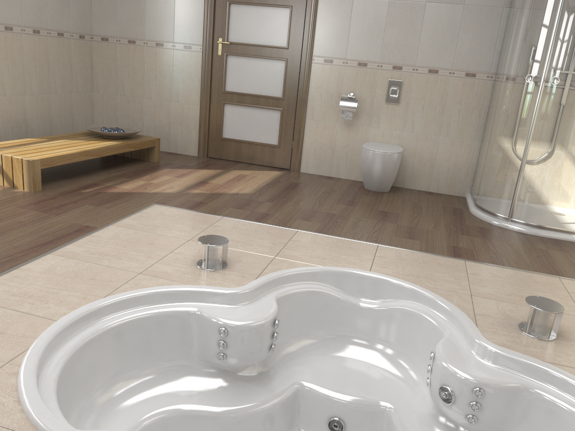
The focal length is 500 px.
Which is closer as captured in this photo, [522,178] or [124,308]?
[124,308]

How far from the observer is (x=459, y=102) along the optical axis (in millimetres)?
4239

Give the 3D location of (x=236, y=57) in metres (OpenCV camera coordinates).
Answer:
(-0.48, -1.49, 4.69)

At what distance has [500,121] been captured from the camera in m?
3.65

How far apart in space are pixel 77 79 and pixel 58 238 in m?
2.85

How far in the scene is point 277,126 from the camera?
4.76 meters

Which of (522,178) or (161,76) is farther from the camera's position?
(161,76)

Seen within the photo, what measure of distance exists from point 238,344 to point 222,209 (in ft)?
4.73

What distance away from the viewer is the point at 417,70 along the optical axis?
4.26 m

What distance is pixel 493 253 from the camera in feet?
9.98

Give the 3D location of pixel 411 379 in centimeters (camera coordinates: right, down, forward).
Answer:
(58, 77, 232)

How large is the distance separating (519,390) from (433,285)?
0.73 metres

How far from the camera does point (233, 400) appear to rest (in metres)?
2.11

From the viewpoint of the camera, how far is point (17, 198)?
318 cm

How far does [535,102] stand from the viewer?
11.0 feet

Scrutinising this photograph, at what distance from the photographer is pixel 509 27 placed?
377 cm

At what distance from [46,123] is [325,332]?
3490mm

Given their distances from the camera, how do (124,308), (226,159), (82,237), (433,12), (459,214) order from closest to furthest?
1. (124,308)
2. (82,237)
3. (459,214)
4. (433,12)
5. (226,159)

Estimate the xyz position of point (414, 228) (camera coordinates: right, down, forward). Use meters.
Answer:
(0.87, 0.09, 3.39)

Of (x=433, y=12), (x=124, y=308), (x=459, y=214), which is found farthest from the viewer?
(x=433, y=12)

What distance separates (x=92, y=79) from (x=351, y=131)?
2720 mm

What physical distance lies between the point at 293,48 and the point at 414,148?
1416 mm

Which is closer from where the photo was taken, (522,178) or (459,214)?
(522,178)
